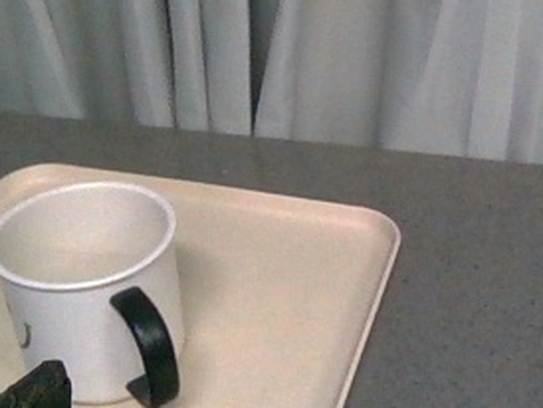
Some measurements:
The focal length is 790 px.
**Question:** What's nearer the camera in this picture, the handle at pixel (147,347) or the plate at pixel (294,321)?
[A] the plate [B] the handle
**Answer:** [B] the handle

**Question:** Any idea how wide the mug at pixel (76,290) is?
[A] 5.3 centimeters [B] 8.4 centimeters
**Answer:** [B] 8.4 centimeters

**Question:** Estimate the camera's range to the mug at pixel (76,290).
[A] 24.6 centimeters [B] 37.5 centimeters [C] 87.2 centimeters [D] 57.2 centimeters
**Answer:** [B] 37.5 centimeters

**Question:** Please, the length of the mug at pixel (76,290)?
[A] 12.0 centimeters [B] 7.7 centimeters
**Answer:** [A] 12.0 centimeters

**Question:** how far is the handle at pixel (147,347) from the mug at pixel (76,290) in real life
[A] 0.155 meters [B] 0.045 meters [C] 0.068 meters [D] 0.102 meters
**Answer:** [B] 0.045 meters

